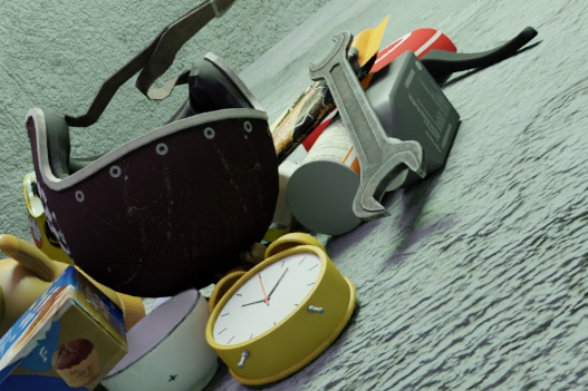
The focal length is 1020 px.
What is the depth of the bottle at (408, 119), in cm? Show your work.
Edges: (378, 74), (445, 163)
True size across the view ~ 9.9 cm
Size in the image = sqrt((445 - 378)**2 + (163 - 74)**2) = 111 px
Depth = focal length * true size / size in the image = 1020 * 9.9 / 111 = 91.0 cm
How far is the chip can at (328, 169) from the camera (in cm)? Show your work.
Edges: (324, 119), (327, 235)
True size across the view ~ 11.3 cm
Size in the image = sqrt((327 - 324)**2 + (235 - 119)**2) = 116 px
Depth = focal length * true size / size in the image = 1020 * 11.3 / 116 = 99.4 cm
